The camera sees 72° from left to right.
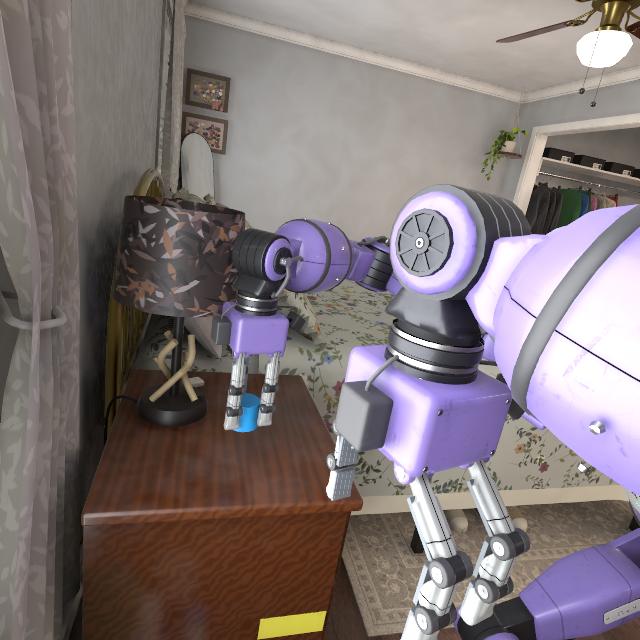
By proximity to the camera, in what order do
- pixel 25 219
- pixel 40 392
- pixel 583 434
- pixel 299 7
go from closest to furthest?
pixel 583 434
pixel 25 219
pixel 40 392
pixel 299 7

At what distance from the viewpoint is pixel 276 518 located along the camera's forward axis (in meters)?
0.67

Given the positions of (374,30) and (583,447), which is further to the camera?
(374,30)

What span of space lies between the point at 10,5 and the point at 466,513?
6.482ft

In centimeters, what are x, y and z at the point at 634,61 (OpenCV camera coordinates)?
(232.6, -191.2, 322.8)

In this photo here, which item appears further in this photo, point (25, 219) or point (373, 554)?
point (373, 554)

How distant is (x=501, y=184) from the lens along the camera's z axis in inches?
187.42

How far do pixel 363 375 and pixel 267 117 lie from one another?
4143mm

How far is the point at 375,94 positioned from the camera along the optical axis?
4.14m

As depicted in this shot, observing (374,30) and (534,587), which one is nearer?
(534,587)

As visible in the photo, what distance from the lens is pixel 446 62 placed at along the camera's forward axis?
3.93 metres

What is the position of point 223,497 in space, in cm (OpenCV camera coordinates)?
(-14.2, 26.0, 64.0)

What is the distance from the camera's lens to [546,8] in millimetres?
2666

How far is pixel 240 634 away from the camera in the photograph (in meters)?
0.73

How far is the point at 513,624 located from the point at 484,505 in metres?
0.70

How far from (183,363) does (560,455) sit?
137.4cm

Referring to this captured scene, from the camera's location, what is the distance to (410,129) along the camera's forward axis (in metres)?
4.32

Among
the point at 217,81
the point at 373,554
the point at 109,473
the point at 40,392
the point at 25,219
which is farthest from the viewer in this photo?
the point at 217,81

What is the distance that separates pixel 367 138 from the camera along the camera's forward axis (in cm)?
424.6

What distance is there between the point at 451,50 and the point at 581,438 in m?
4.24

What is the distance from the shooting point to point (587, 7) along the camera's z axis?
257.4cm

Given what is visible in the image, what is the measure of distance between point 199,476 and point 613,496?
5.686 ft

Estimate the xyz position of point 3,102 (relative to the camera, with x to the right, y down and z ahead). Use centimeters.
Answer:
(-28.8, -19.8, 39.7)
